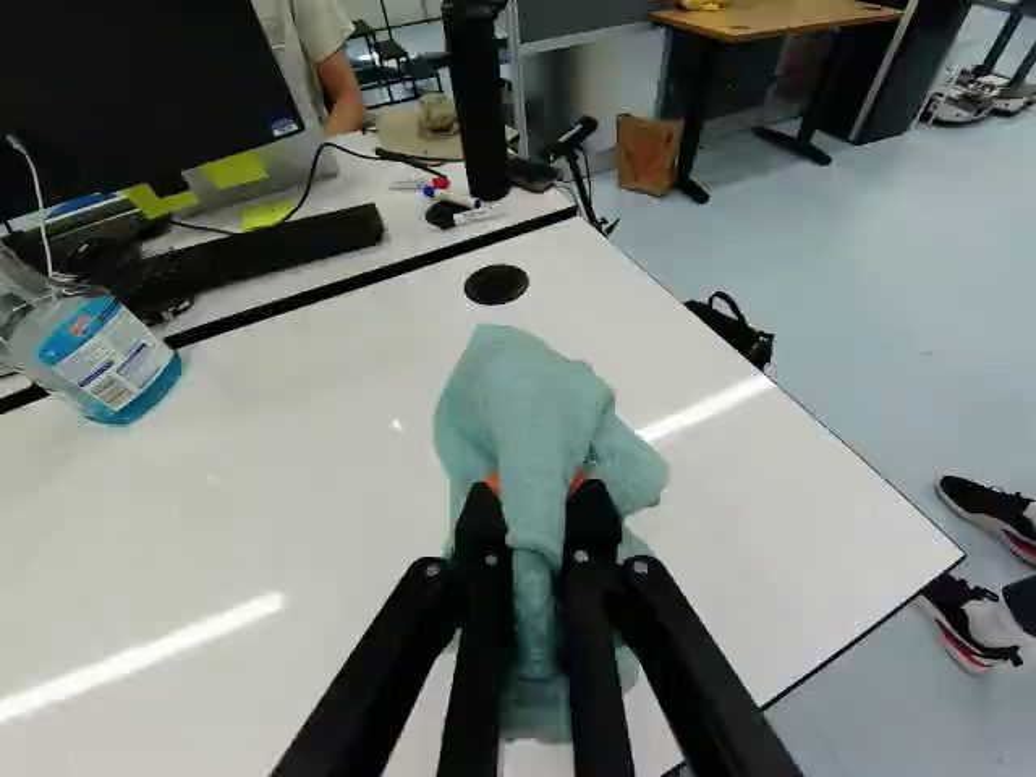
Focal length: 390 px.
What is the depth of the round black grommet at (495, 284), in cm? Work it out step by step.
Physical span ≈ 8.8 cm
Edges: (465, 284), (528, 284)
Span in pixels = 528 − 465 = 63 px
Depth = focal length × physical span ÷ span in pixels = 390 × 8.8 ÷ 63 = 54.5 cm
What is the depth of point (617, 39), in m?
1.868
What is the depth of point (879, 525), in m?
0.308
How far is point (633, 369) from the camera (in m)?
0.426
